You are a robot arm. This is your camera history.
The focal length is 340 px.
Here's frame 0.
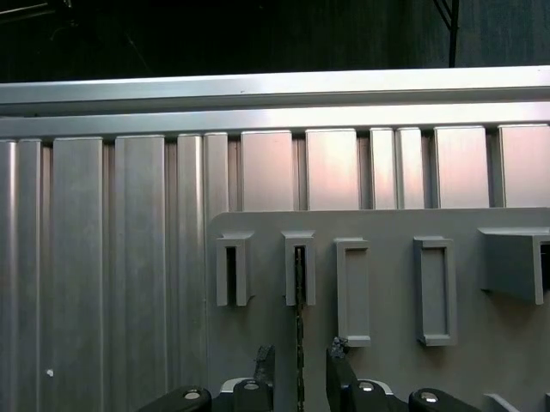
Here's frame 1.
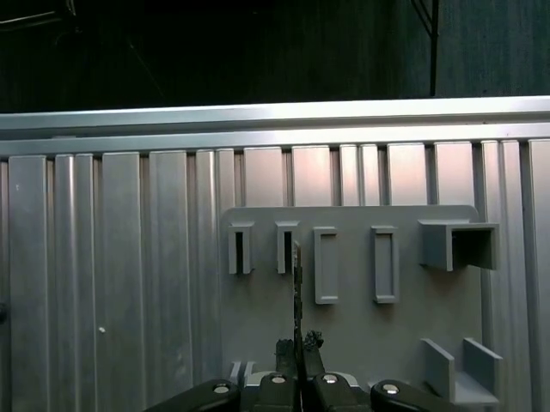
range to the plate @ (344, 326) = 271 mm.
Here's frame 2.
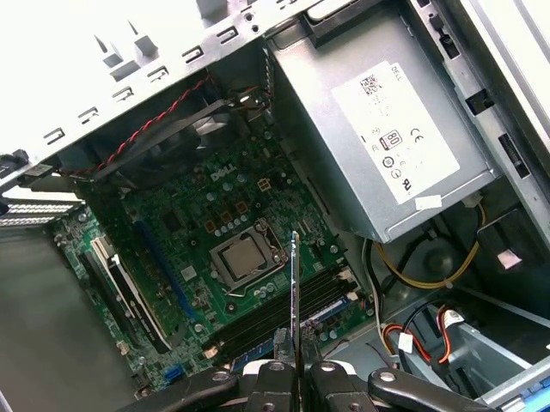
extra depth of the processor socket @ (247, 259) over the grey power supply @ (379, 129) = 136 mm.
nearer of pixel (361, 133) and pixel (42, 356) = Pixel (361, 133).
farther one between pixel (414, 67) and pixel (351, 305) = Pixel (351, 305).
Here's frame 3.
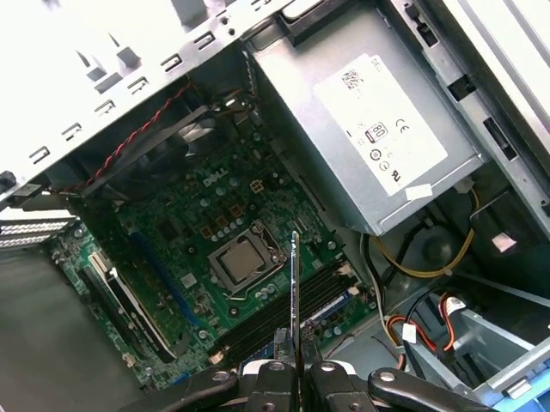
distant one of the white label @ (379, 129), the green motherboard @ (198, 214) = The green motherboard.
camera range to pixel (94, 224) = 282 mm.
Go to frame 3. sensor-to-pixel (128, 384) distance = 326 mm.
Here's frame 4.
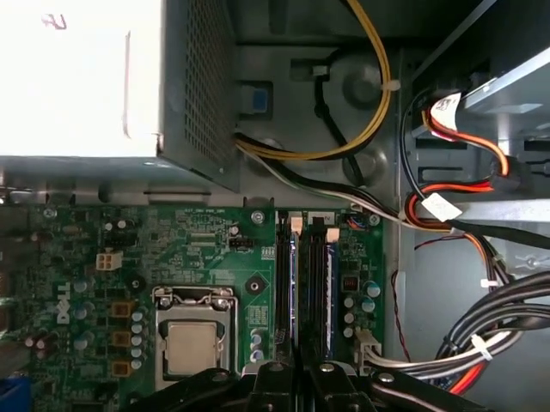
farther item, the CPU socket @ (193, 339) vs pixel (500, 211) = The CPU socket @ (193, 339).
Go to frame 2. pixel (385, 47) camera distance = 199 mm.
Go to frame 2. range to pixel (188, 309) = 336 mm.
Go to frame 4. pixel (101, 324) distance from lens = 213 mm.
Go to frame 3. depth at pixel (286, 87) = 199 mm.
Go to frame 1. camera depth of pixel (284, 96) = 1095 mm.
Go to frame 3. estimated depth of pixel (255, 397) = 94 mm.
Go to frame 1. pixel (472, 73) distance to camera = 1113 mm.
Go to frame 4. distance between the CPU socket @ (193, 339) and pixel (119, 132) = 166 mm.
